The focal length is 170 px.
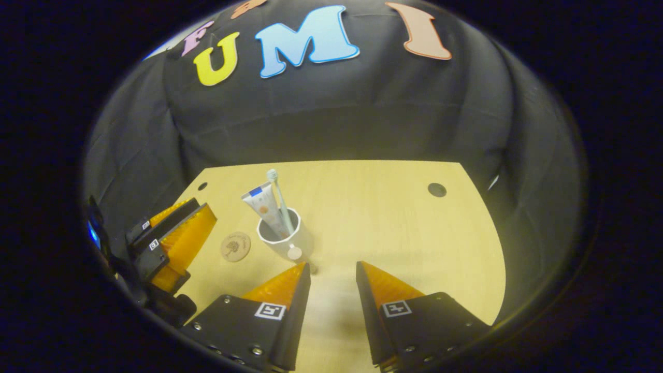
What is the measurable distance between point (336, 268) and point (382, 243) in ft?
0.331

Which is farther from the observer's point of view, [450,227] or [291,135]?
[291,135]

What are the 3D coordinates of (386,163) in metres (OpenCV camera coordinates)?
(0.171, -0.096, 0.498)

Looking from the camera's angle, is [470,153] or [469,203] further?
[470,153]

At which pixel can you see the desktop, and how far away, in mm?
[373, 217], 351 mm

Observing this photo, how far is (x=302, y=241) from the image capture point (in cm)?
26.0

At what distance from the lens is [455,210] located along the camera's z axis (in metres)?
0.313

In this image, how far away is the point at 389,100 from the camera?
1.247 feet

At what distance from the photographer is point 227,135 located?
56.9 cm

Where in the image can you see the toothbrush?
[279,199]

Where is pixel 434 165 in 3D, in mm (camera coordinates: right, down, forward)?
(329, -94, 457)

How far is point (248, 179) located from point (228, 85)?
1.421 ft

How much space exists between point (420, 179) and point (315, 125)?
0.362 metres

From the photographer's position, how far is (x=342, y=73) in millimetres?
343

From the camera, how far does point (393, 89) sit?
1.161ft

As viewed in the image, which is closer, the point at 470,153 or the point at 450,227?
the point at 450,227

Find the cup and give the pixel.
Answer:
[288,242]

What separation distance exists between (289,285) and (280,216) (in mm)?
173

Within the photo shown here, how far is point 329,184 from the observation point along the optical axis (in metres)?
0.456

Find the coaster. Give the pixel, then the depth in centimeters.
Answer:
[235, 246], 32.6 centimeters

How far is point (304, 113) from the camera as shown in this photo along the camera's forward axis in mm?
453
